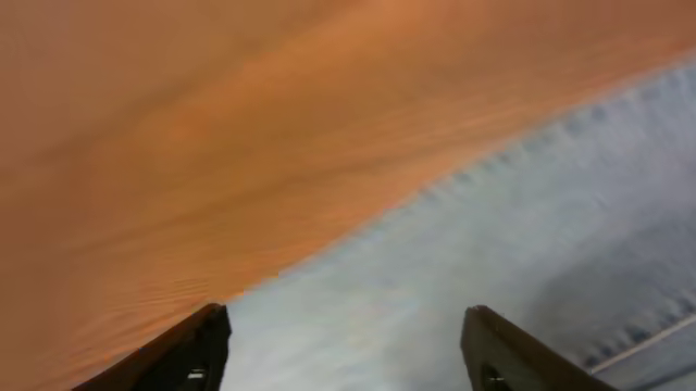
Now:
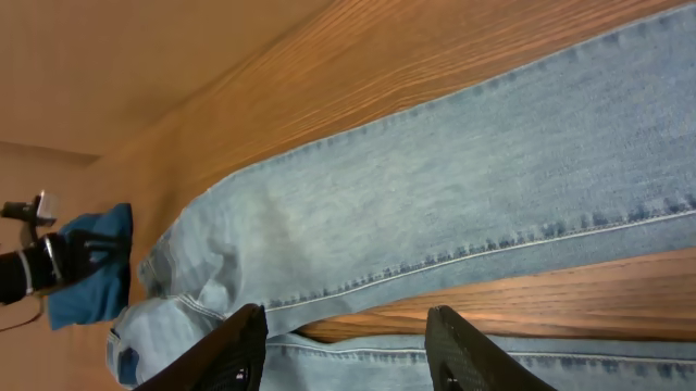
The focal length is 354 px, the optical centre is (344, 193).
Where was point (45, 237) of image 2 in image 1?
out of view
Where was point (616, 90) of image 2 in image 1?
[495, 200]
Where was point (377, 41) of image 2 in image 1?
[262, 115]
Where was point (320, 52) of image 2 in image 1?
[202, 119]
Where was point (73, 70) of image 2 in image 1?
out of view
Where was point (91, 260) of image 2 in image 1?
out of view
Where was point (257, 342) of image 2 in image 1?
on the gripper
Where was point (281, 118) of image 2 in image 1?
[155, 190]
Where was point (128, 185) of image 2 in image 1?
out of view
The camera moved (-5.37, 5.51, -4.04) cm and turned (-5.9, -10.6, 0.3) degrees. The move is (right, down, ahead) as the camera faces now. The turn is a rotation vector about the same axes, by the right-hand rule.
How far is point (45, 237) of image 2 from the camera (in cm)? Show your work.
Same point in image 1: out of view, so can't triangulate
Estimated depth ≈ 44.0 cm
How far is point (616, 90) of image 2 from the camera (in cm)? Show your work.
Same point in image 1: (495, 200)
Lens distortion: small
Corrected for the turn = (495, 200) rotated by (5.9, 10.6, -0.3) degrees = (581, 161)
Shift in y = 161 - 90 = 71 px
Pixels from centre = 161 - 193 = -32 px
Depth = (focal length · move down - pixels from centre · move ahead) / shift = (354 · 5.51 - (-32) · (-4.04)) / 71 = (1950.54 - 129.28) / 71 = 1821.26 / 71 = 25.7 cm
